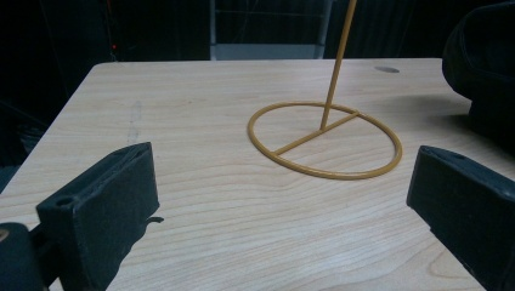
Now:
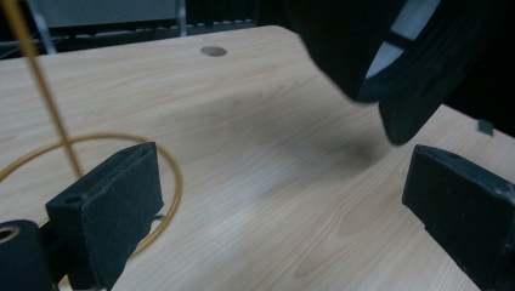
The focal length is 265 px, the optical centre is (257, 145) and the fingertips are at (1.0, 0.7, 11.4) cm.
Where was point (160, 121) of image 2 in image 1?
[361, 104]
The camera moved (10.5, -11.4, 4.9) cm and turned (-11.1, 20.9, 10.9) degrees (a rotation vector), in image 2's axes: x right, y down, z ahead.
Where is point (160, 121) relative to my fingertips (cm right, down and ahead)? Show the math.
Match in image 1: (361, 104)
Lens distortion: small
With the camera's turn undone = (361, 104) rotated by (11.1, -20.9, -10.9) degrees = (248, 44)
Disparity in x = 248 - 160 = 88 px
Pixels from centre = 248 - 257 = -9 px
Depth = (focal length * move right - pixels from centre * move ahead) / disparity = (265 * 10.5 - (-9) * 4.9) / 88 = (2782.5 - (-44.1)) / 88 = 2826.6 / 88 = 32.1 cm
Right of the camera = (x - centre x) * depth / focal length = (160 - 257) * 32.1 / 265 = -11.7 cm
Down from the camera = (y - centre y) * depth / focal length = (121 - 145) * 32.1 / 265 = -2.9 cm
Offset = (right, down, depth) - fingertips = (-11.7, -2.9, 32.1) - (1.0, 0.7, 11.4) = (-12.7, -3.6, 20.7) cm
Would closing now pinch that exact spot? no
